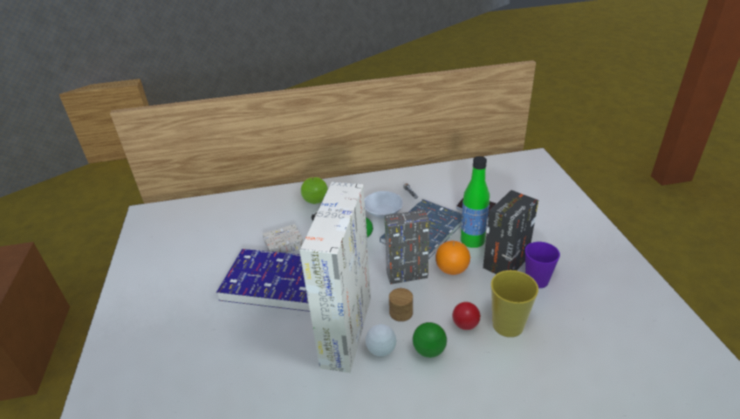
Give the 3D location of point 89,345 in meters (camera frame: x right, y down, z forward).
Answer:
(-0.578, 0.280, 1.069)

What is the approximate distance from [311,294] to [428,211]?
0.561 meters

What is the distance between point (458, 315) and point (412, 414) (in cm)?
21.5

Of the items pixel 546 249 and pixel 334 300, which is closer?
pixel 334 300

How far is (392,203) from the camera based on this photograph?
140.2 centimetres

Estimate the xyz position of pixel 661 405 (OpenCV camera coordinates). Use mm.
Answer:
(506, 340, 901)

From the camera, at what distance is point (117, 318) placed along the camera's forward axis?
1126 mm

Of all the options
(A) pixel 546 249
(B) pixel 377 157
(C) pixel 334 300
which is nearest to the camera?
(C) pixel 334 300

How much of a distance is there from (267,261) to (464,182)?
610 mm

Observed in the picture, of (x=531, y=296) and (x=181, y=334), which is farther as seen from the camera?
(x=181, y=334)

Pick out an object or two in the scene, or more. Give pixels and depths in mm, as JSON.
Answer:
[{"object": "cylinder", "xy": [400, 305], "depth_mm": 1050}, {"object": "box", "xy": [284, 239], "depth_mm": 1271}, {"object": "bottle", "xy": [476, 206], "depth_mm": 1180}]

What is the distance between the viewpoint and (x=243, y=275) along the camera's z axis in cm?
117.7

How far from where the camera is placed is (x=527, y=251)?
3.701ft

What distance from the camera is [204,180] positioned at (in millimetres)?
1631

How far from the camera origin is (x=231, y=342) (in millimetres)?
1057

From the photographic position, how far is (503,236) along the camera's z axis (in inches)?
43.48

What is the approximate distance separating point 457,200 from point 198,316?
0.724 metres

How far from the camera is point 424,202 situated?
139.0cm
